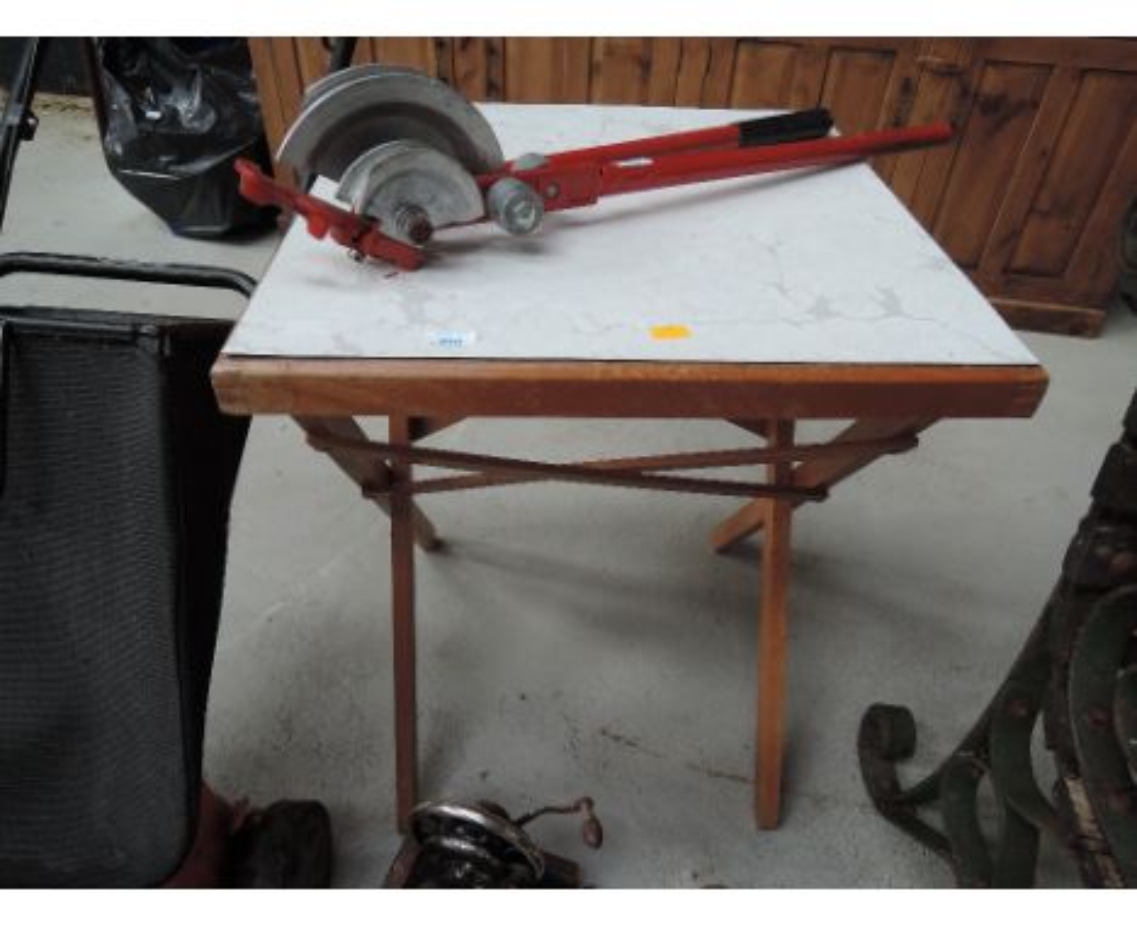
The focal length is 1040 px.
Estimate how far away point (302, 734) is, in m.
1.296
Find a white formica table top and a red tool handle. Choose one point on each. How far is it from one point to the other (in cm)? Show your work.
White formica table top: at (649, 273), depth ≈ 86.5 cm
Red tool handle: at (713, 166), depth ≈ 98.3 cm
Difference in the image plane ≈ 14.1 cm
Depth difference = 98.3 - 86.5 = 11.8 cm
Total distance = √(difference in the image plane² + depth difference²) = √(14.1² + 11.8²) = 18.4 cm
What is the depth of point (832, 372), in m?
0.753
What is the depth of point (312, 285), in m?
0.825
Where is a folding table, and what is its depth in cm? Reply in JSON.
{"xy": [630, 353], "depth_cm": 76.3}
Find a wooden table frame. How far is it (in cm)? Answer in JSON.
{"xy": [615, 392], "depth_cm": 75.1}
